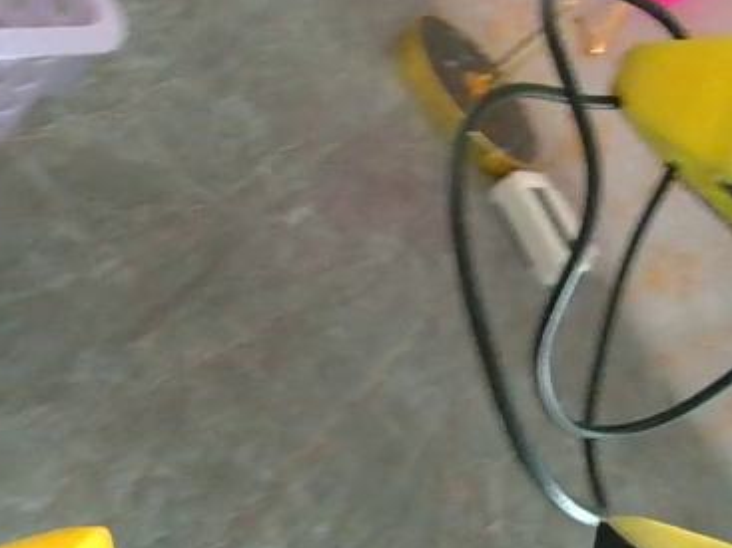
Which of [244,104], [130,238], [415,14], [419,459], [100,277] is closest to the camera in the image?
[100,277]

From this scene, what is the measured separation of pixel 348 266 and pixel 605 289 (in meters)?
0.32

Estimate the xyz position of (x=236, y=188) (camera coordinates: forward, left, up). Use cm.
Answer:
(38.9, 6.5, 4.3)

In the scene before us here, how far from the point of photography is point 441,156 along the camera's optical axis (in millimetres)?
574

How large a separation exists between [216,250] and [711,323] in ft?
1.67

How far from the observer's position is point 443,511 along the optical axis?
0.38m

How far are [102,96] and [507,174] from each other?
35.4 centimetres

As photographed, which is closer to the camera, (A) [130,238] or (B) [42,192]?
(B) [42,192]

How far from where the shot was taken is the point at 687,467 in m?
0.61

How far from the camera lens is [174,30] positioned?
0.42 m

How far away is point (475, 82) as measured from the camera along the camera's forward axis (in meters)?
0.65

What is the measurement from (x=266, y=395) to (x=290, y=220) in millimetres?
110

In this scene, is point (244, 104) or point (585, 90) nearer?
point (244, 104)

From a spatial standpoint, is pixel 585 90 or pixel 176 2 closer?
pixel 176 2

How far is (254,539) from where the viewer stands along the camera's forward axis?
0.29 metres

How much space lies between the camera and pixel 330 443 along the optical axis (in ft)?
1.13

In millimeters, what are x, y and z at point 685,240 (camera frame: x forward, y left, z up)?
(702, -282, 30)

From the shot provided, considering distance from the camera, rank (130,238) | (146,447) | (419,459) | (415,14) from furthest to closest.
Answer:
(415,14) > (419,459) > (130,238) > (146,447)

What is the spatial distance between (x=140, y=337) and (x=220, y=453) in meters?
0.05

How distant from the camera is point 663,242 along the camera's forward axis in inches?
28.04

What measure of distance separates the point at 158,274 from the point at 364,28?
339 mm

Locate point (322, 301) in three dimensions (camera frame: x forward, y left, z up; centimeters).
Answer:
(39.1, 2.2, -1.4)

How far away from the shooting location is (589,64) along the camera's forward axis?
722 millimetres
